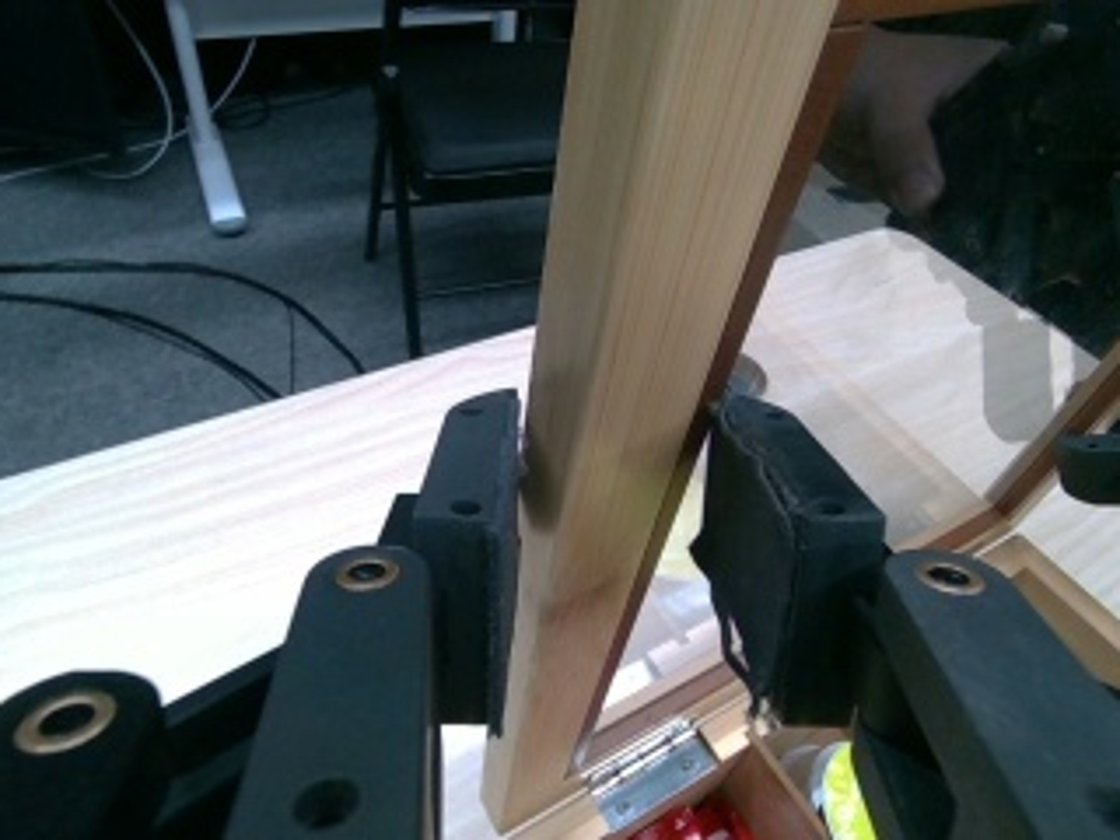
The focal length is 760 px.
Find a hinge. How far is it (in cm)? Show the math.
Location: (670, 761)
Endpoints: (634, 748), (666, 798)
Span in pixels = √((666 − 634)² + (798 − 748)²) = 59 px
Actual span ≈ 1.6 cm
Depth = focal length × actual span / span in pixels = 760 × 1.6 / 59 = 20.6 cm
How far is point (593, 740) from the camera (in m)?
0.207
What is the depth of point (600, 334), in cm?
8.2
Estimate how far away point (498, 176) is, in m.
1.084
